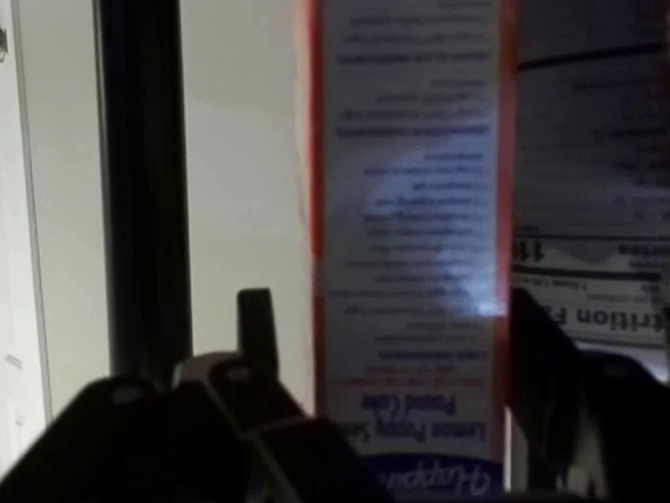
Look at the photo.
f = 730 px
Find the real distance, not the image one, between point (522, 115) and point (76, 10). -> The distance is about 117.2 cm.
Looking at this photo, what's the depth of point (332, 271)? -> About 13.7 cm from the camera.
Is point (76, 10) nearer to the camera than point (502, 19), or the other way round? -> I'd say point (502, 19).
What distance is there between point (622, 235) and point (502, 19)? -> 6.3 cm
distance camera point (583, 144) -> 17.4 cm.
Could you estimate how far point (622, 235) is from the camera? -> Around 17.0 cm.
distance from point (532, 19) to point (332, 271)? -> I get 8.7 cm.
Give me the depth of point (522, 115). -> About 18.4 cm from the camera.
